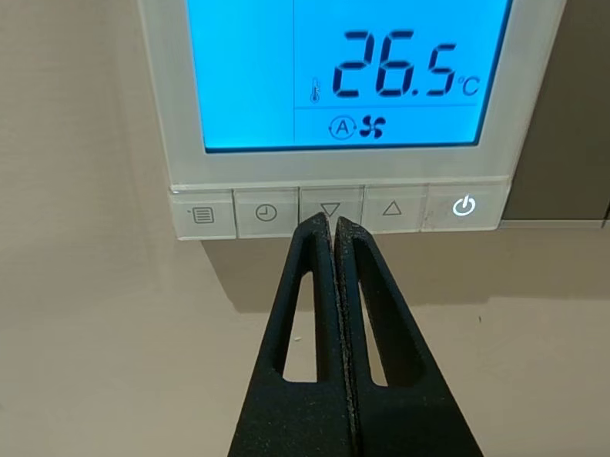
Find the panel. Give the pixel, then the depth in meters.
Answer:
(537,80), 0.113 meters

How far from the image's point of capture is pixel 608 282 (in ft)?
0.584

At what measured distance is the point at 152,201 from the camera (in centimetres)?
14.7

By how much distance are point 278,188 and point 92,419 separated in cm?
14.5

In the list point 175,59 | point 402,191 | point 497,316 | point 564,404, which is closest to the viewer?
point 175,59

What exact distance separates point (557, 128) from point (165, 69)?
3.65 inches

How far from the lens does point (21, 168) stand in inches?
5.46

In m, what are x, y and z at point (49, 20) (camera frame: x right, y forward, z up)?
(-0.061, 0.118, 0.049)

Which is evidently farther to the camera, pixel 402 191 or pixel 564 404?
pixel 564 404

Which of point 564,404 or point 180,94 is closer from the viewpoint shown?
point 180,94

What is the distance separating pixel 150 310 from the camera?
171 millimetres

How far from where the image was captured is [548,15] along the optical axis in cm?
10.5

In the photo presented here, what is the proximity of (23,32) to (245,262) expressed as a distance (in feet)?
0.285

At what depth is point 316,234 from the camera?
0.389 ft

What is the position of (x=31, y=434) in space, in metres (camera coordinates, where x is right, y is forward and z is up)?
(-0.118, 0.207, -0.089)

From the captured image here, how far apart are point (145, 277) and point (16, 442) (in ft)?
0.383

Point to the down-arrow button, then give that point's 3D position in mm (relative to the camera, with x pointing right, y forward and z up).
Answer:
(331, 207), at (7, 129, 5)

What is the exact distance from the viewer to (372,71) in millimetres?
110

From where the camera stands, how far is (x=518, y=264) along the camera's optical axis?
17.0 cm
